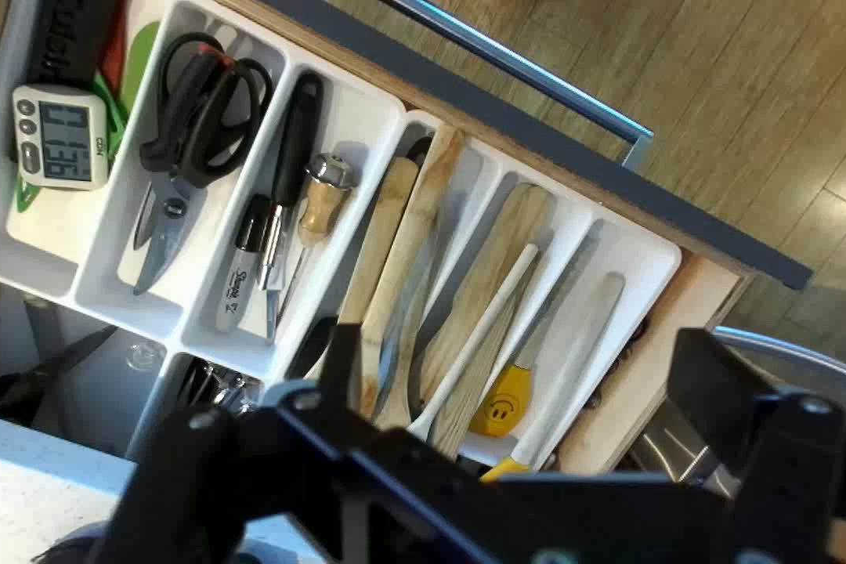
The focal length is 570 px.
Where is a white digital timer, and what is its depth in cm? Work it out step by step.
Location: (59, 112)
Opposite edges: (60, 85), (60, 188)
Span in the image = 188 - 85 = 103 px
Real span: about 8.2 cm
Distance = focal length * real span / span in the image = 570 * 8.2 / 103 = 45.4 cm
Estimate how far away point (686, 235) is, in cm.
47.4
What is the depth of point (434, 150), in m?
0.458
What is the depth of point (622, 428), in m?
0.578
